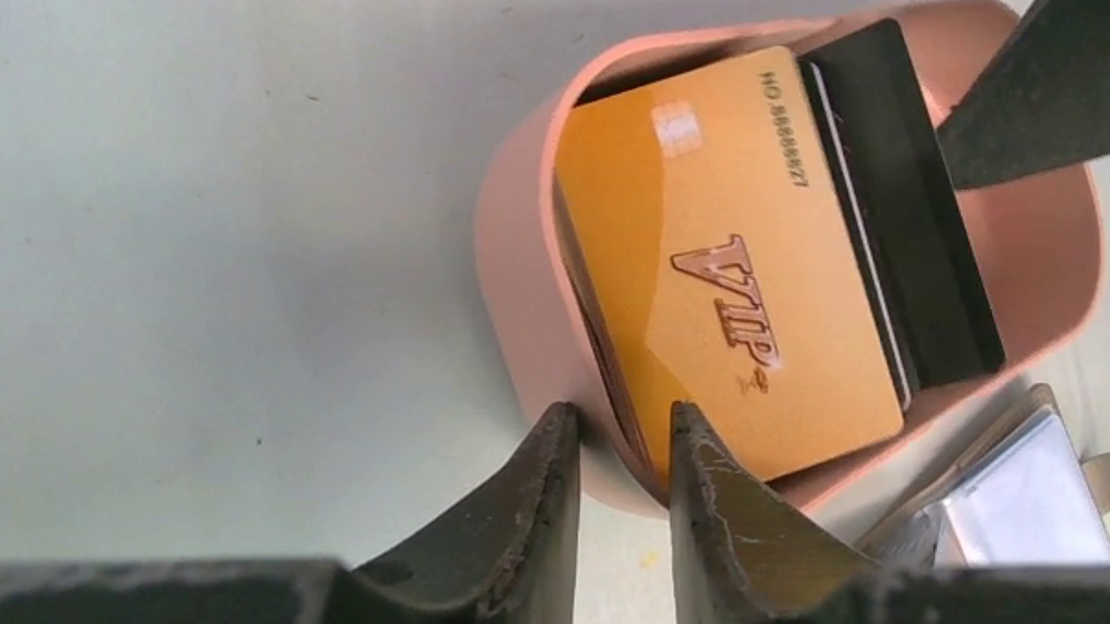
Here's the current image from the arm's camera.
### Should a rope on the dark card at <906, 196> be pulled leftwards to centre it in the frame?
yes

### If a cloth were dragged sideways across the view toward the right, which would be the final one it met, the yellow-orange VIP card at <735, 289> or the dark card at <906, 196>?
the dark card

